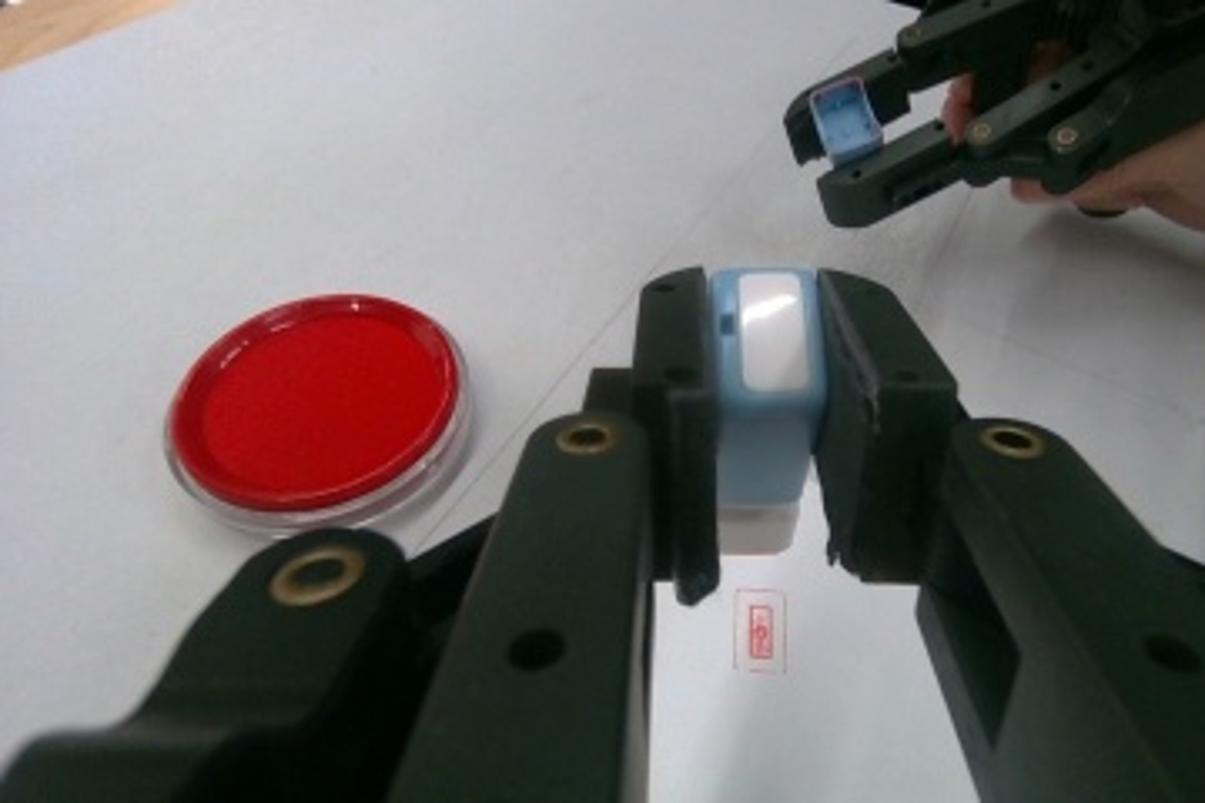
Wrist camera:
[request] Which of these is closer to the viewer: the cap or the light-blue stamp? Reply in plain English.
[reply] The light-blue stamp is nearer.
